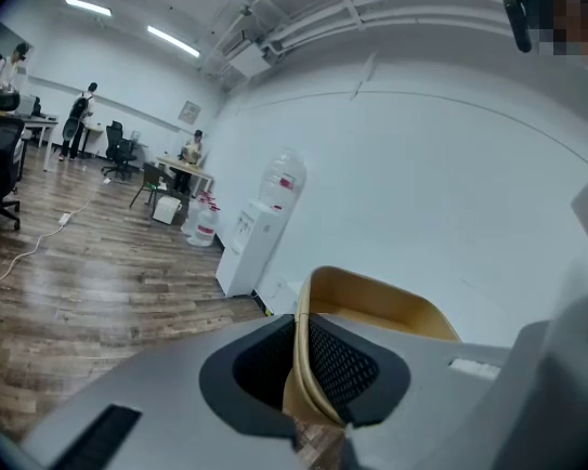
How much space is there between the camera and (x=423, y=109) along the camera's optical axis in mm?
771

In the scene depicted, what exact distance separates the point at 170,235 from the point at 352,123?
2290 millimetres

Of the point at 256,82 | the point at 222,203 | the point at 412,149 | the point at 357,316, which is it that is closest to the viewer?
the point at 357,316

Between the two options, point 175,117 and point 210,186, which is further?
point 175,117

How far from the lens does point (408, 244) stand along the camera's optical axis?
0.799m

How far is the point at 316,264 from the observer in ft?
3.844

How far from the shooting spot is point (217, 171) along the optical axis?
2.728 meters

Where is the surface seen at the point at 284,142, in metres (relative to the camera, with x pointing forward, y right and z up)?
(1.644, -0.113, 1.017)

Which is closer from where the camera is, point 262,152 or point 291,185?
point 291,185

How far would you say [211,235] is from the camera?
1.998 meters

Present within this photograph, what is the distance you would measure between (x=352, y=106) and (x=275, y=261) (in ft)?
5.050

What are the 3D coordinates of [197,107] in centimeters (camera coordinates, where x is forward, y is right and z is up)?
(337.7, -263.1, 341.0)

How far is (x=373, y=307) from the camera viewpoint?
0.149 m

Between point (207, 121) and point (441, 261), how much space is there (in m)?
5.547

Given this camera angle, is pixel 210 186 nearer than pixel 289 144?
No

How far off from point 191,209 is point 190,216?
85 millimetres

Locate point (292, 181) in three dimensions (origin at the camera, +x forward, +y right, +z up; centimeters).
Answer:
(130.5, -1.1, 44.3)

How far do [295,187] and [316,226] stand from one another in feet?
1.323

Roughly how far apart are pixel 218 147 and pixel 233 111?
96.2cm

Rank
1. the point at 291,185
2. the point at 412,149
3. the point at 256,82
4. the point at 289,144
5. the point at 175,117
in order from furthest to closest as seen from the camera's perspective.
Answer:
the point at 175,117 → the point at 256,82 → the point at 289,144 → the point at 291,185 → the point at 412,149

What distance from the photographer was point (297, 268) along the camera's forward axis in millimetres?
1278

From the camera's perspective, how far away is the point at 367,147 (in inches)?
40.55

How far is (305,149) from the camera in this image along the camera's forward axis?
1.417m
